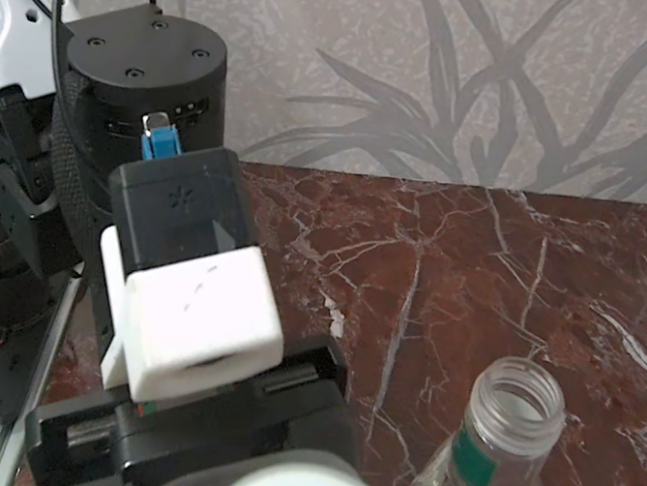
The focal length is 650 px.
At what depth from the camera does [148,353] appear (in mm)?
133

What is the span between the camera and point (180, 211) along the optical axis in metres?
0.14

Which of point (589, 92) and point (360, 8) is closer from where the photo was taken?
point (360, 8)

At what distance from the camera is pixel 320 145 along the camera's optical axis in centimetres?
83.7

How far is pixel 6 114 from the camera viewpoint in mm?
291

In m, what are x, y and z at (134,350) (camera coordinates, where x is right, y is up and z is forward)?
(-0.041, -0.021, 0.138)

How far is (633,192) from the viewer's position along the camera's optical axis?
89.1 centimetres

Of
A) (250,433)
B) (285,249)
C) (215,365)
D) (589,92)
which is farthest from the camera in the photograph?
(589,92)

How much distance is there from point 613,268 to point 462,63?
0.868 feet

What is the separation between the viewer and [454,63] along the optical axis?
77.1 cm

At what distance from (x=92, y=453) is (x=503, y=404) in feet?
0.65

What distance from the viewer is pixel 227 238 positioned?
0.14m

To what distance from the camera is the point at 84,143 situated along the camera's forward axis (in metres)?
0.22

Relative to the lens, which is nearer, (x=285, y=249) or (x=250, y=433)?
(x=250, y=433)

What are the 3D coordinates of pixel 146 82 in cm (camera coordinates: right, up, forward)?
(-6.0, 5.0, 21.0)

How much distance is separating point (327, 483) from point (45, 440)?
0.396ft

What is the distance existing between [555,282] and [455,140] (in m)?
0.22

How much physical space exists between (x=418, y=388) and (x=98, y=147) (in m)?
0.41

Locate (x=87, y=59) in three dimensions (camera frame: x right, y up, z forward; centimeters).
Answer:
(-8.4, 6.1, 21.9)

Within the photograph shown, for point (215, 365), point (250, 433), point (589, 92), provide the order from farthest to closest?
point (589, 92) → point (250, 433) → point (215, 365)

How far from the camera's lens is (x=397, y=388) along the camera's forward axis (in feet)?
1.87

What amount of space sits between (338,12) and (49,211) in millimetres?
521

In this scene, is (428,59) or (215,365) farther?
(428,59)
